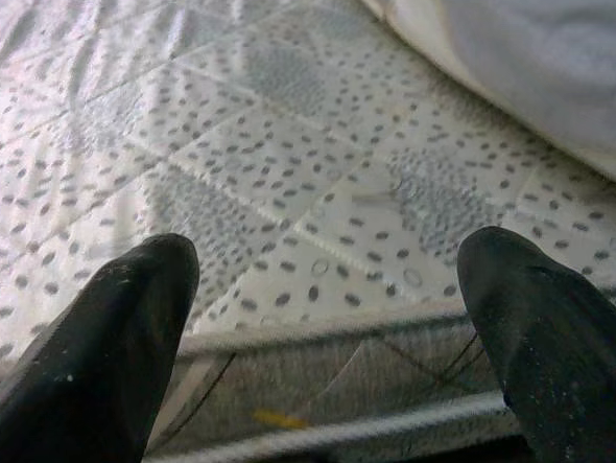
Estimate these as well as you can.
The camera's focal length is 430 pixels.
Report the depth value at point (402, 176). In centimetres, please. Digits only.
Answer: 28.7
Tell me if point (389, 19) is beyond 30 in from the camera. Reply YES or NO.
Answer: NO
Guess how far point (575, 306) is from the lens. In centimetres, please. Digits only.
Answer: 6.6
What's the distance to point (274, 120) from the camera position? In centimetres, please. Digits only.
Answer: 31.9
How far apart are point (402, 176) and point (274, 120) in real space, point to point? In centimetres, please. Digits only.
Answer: 10.4
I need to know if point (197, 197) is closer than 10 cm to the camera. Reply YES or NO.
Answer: NO
